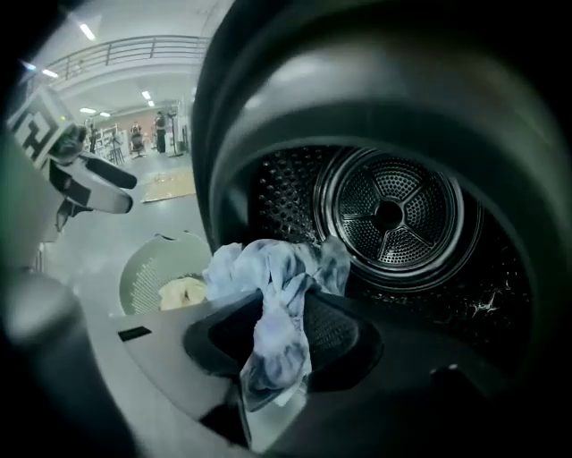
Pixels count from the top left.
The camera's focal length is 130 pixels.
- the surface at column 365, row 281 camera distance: 480 mm.
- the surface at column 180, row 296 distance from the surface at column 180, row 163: 2736 mm.
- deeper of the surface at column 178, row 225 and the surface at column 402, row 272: The surface at column 178, row 225.
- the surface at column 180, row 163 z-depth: 2048 mm.
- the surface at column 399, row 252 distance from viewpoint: 395 mm.
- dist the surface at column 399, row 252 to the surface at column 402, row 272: 77 mm.
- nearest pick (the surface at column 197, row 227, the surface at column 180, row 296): The surface at column 180, row 296.
